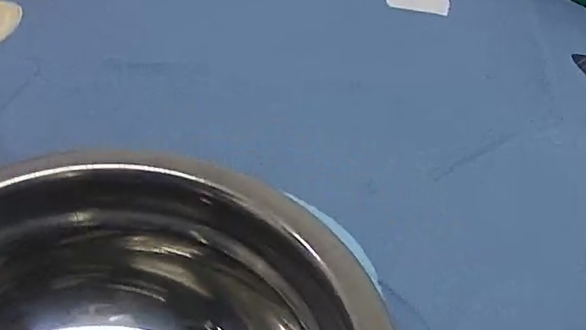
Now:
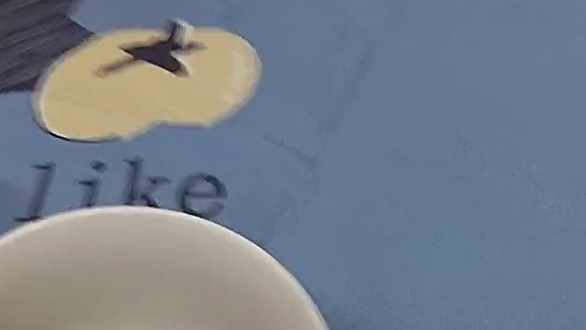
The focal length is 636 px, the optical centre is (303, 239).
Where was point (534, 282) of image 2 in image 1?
[192, 107]
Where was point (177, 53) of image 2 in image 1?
out of view
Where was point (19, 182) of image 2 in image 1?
out of view
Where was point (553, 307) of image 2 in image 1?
[204, 119]
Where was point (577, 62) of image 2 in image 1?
out of view
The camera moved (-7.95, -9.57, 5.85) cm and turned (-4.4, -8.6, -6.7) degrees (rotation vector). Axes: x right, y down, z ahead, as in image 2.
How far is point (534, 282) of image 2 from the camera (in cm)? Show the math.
Match in image 1: (192, 107)
Lens distortion: too large to triangulate
Depth by eye ≈ 20.9 cm
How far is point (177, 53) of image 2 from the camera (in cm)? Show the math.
Match in image 1: out of view, so can't triangulate
Depth by eye ≈ 29.9 cm
